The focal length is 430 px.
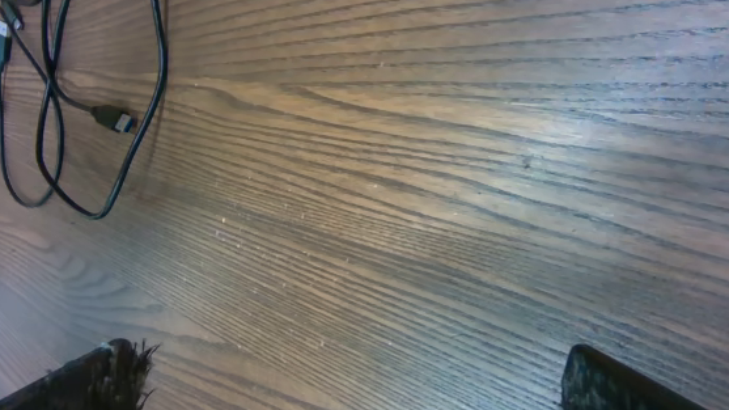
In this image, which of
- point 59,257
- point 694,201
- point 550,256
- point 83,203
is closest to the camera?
point 694,201

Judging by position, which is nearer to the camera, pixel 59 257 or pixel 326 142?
pixel 326 142

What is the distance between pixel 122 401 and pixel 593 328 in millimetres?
154

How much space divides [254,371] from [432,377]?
121mm

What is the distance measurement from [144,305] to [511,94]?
300mm

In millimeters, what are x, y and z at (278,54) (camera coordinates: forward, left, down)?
(230, 47, -82)

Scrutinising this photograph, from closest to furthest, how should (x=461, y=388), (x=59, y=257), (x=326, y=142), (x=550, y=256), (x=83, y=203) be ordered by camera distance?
(x=550, y=256) < (x=461, y=388) < (x=326, y=142) < (x=83, y=203) < (x=59, y=257)

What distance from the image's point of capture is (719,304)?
0.455 feet

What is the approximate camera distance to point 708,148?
137 mm

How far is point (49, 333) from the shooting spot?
0.423m

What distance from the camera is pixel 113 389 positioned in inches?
3.29

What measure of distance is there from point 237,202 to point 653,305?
8.33 inches

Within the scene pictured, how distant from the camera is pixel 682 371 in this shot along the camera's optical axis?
0.476 ft

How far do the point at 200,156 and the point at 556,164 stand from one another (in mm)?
210

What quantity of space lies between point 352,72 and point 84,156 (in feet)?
0.905

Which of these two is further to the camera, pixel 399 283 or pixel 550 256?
pixel 399 283

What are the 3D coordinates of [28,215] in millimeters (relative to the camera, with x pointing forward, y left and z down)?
(426, 344, 11)

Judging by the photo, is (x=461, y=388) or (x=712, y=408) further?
(x=461, y=388)

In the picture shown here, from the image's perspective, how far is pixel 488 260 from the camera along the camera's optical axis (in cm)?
17.8

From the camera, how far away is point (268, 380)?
0.255m

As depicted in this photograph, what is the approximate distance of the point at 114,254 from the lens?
0.340 m

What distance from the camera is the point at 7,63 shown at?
0.422 m

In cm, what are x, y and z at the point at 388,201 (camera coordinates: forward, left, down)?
(20.1, -1.1, -0.2)
